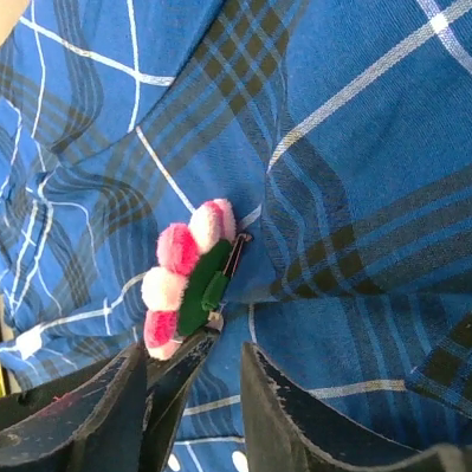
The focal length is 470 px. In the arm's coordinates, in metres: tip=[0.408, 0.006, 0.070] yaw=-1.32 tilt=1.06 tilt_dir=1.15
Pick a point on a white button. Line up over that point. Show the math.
White button: pixel (234, 456)
Where the gripper would land: (300, 318)
Error right in the picture ≈ -0.038 m
Error up in the picture ≈ -0.087 m
Picture right, in the arm's axes = (cos(yaw), sin(yaw)) = (cos(-1.32), sin(-1.32)) = (0.248, -0.969)
Picture up, in the arm's axes = (-sin(yaw), cos(yaw)) = (0.969, 0.248)
Move = error right × picture right + error up × picture up = -0.038 × (0.248, -0.969) + (-0.087) × (0.969, 0.248) = (-0.094, 0.015) m
Target = tip + move = (0.408, 0.006) + (-0.094, 0.015) = (0.314, 0.021) m
Length of the move = √((-0.094)² + 0.015²) = 0.095 m
Already lined up (within 0.02 m)? 0.095 ≥ 0.02, so no
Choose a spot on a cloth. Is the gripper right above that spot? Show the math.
Cloth: pixel (392, 144)
Where the gripper would land: (300, 318)
Error right in the picture ≈ 0.033 m
Error up in the picture ≈ 0.064 m
Picture right, in the arm's axes = (cos(yaw), sin(yaw)) = (cos(-1.32), sin(-1.32)) = (0.248, -0.969)
Picture up, in the arm's axes = (-sin(yaw), cos(yaw)) = (0.969, 0.248)
Move = error right × picture right + error up × picture up = 0.033 × (0.248, -0.969) + 0.064 × (0.969, 0.248) = (0.070, -0.016) m
Target = tip + move = (0.408, 0.006) + (0.070, -0.016) = (0.478, -0.010) m
Length of the move = √(0.070² + (-0.016)²) = 0.072 m
Lined up (within 0.02 m)? 0.072 ≥ 0.02, so no
